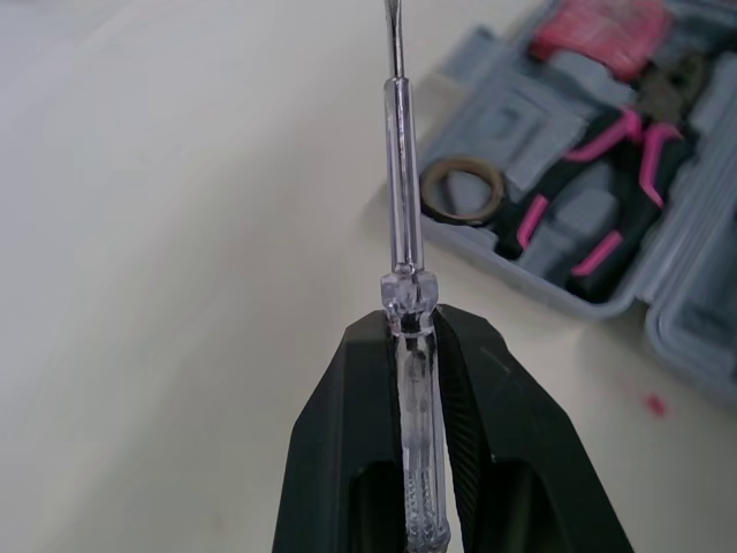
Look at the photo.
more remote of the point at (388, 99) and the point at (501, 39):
the point at (501, 39)
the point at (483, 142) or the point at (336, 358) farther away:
the point at (483, 142)
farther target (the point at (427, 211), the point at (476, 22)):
the point at (476, 22)
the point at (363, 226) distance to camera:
24.3 cm
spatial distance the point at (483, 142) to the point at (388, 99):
15.0 cm
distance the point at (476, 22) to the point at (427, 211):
14.6 cm
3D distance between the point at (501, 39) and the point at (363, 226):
14.2 cm
